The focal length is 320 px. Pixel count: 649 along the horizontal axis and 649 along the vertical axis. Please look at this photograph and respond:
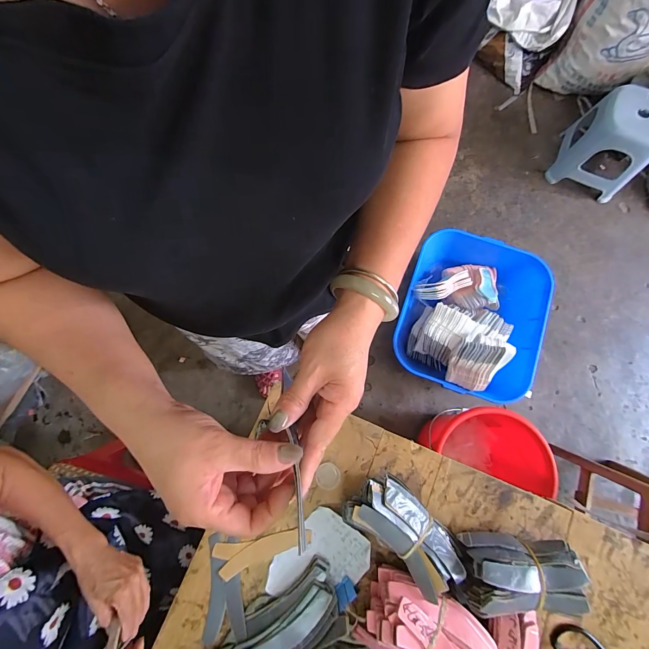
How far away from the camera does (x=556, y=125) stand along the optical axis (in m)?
1.54

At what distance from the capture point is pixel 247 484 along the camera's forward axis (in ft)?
0.87

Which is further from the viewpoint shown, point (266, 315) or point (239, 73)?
point (266, 315)

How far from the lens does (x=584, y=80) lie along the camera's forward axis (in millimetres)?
1484

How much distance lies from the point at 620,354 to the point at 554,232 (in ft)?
1.90

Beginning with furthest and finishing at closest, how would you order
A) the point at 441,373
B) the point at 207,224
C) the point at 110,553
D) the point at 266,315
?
1. the point at 441,373
2. the point at 110,553
3. the point at 266,315
4. the point at 207,224

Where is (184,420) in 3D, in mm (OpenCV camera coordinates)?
(-101, 69, 232)

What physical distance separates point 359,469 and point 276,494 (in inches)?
15.72

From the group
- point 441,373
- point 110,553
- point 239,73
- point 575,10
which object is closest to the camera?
point 239,73

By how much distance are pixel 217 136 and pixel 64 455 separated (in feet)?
4.97

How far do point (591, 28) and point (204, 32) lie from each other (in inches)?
80.92

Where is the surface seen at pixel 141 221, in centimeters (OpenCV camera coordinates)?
(-10.2, -5.7, 17.8)

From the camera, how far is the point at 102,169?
0.16 meters

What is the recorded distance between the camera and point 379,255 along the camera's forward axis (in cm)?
30.0

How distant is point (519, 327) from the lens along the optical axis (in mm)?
1200

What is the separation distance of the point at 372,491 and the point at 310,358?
35.9 cm

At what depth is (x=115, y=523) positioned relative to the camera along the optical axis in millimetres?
636

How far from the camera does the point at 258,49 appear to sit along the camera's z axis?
0.15 metres

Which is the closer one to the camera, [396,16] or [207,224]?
[396,16]

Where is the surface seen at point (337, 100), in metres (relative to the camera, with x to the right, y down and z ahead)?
(0.007, -0.117, 0.166)

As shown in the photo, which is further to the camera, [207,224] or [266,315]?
[266,315]

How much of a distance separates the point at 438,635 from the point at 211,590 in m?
0.38

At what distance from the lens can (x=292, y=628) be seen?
0.51 m
